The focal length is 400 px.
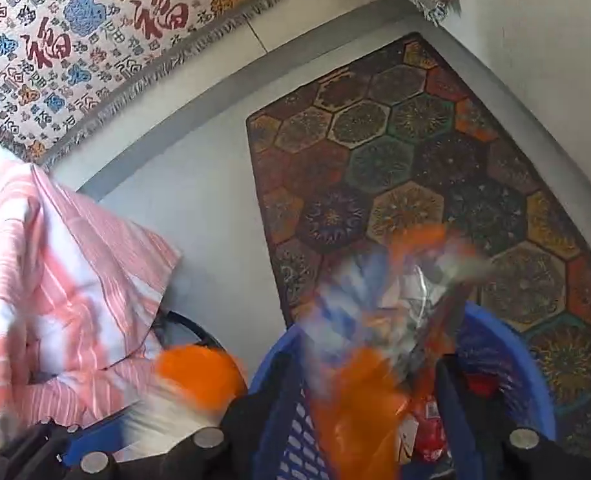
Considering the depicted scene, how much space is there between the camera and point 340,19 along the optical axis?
82.3cm

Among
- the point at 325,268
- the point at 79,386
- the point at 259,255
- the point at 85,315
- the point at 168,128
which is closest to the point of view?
the point at 79,386

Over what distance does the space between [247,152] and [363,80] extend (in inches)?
12.02

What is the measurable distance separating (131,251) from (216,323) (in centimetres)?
20.9

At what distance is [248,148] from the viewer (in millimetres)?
895

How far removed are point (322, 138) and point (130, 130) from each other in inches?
20.24

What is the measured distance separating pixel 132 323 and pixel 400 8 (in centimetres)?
86.6

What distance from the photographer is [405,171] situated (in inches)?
26.05

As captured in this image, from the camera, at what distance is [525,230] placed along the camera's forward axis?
0.511 meters

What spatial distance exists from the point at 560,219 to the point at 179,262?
0.727 metres

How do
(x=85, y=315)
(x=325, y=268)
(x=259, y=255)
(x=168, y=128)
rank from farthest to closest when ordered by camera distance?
1. (x=168, y=128)
2. (x=259, y=255)
3. (x=325, y=268)
4. (x=85, y=315)

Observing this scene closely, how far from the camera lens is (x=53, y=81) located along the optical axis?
0.766m

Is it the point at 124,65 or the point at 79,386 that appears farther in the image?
the point at 124,65

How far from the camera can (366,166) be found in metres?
0.707

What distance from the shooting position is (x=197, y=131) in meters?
1.019

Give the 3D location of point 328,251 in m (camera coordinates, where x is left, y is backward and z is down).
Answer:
(-0.054, -0.661, 0.019)

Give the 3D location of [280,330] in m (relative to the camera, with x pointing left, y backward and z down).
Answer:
(0.026, -0.637, 0.146)

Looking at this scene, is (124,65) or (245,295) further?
(124,65)

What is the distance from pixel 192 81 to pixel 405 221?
61.4cm

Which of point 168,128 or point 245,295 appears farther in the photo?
point 168,128

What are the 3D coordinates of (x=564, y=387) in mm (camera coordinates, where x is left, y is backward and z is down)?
(-334, -394, 189)

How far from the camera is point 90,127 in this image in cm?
89.8

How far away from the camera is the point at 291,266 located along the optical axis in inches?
26.86
